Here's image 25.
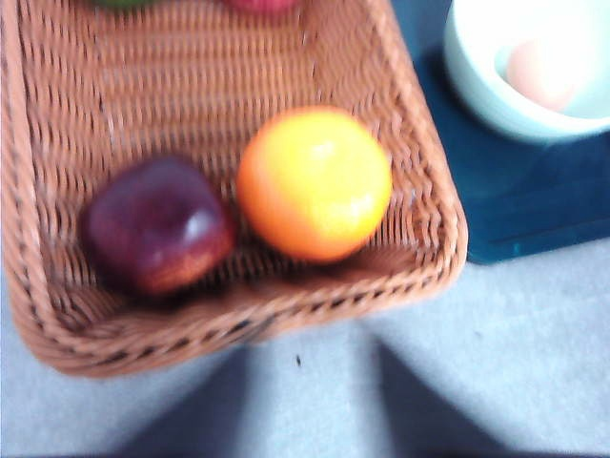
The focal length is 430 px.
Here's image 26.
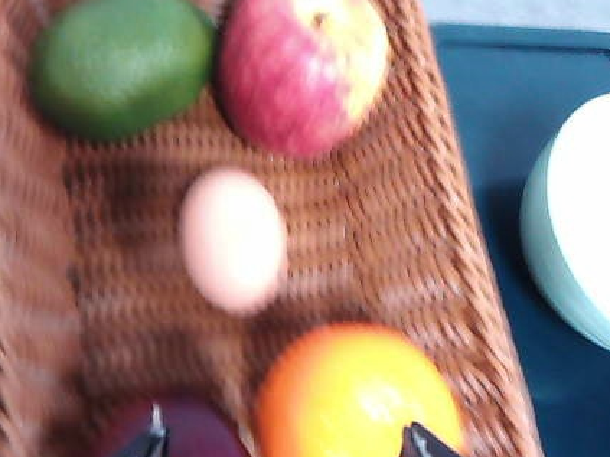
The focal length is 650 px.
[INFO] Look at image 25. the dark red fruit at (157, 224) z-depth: 17 cm
